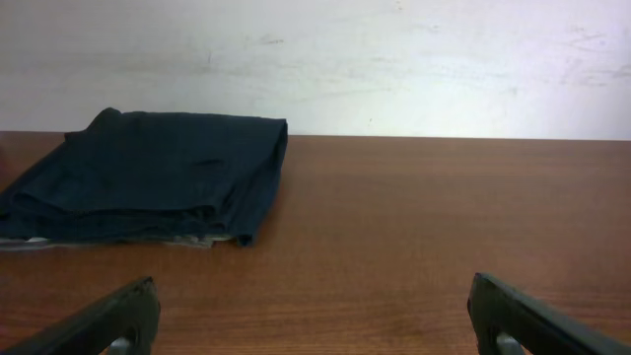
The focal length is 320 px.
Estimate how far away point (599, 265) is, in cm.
34.9
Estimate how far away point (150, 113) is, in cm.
50.7
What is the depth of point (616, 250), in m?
0.371
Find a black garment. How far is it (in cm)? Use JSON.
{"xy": [161, 176], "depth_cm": 37.8}
